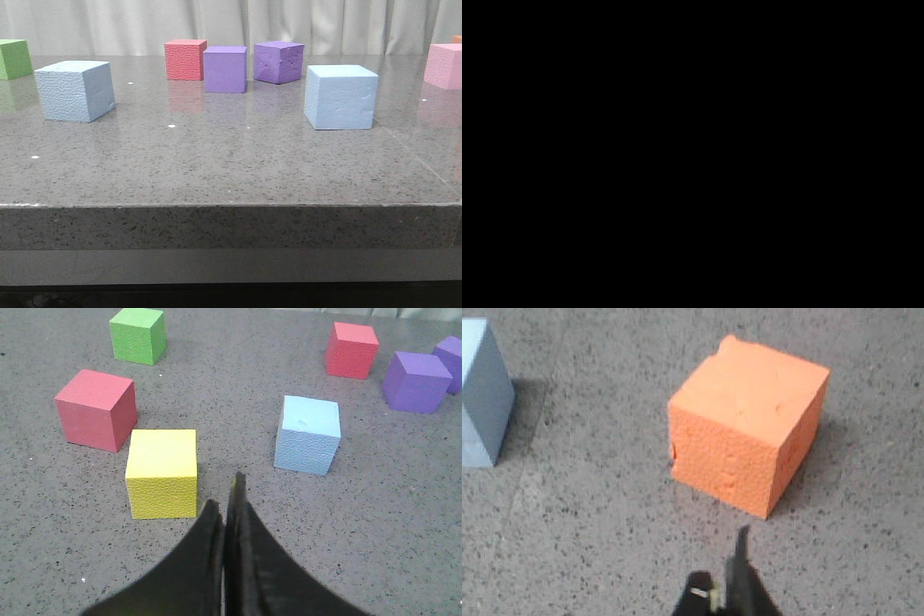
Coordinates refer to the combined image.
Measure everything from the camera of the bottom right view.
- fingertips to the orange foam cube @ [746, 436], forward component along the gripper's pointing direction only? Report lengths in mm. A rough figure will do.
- 146mm
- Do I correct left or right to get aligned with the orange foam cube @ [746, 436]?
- Right
